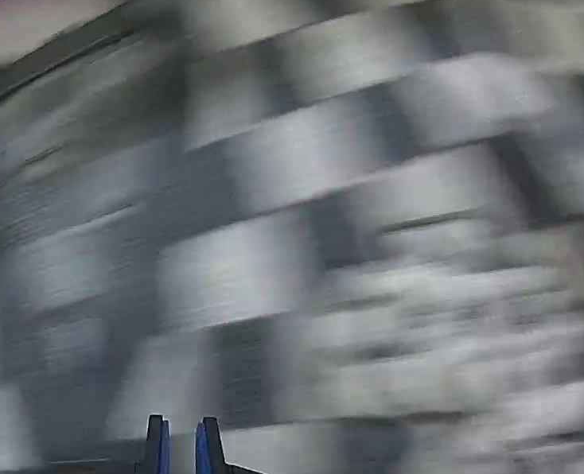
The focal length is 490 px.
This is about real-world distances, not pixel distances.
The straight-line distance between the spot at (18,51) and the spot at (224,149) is 223 millimetres.
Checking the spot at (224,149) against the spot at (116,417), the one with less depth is the spot at (116,417).
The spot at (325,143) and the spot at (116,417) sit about 156 millimetres from each other.
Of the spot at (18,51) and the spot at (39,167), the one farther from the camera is the spot at (18,51).
